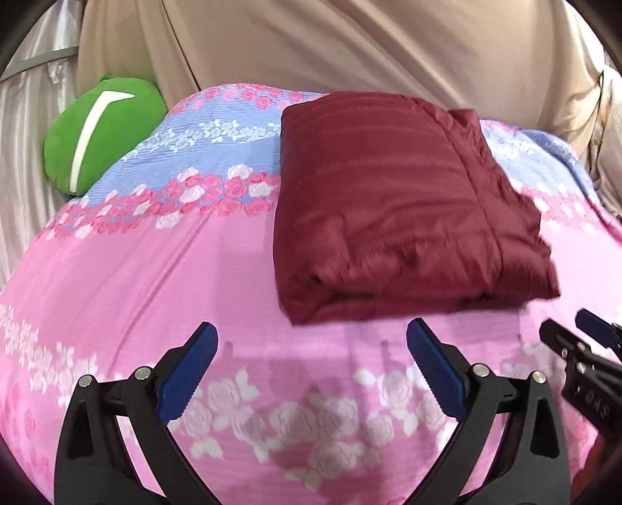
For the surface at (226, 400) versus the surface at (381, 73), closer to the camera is the surface at (226, 400).
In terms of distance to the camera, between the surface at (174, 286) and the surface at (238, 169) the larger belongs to the surface at (238, 169).
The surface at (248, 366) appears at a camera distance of 14.0 cm.
